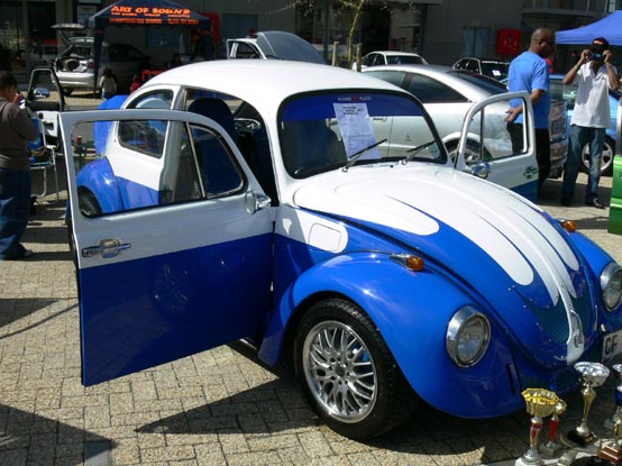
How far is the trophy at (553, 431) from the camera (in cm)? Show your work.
Edge pixels: (565, 402), (550, 456)
True size ≈ 23.2 cm
Apparent size = √((565 - 550)² + (456 - 402)²) = 56 px
Focal length ≈ 730 px
Distance = focal length × true size / apparent size = 730 × 23.2 / 56 = 302.4 cm
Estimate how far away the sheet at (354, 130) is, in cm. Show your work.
Edge pixels: (348, 102), (365, 159)
True size ≈ 29.1 cm
Apparent size = √((365 - 348)² + (159 - 102)²) = 59 px
Distance = focal length × true size / apparent size = 730 × 29.1 / 59 = 360.1 cm
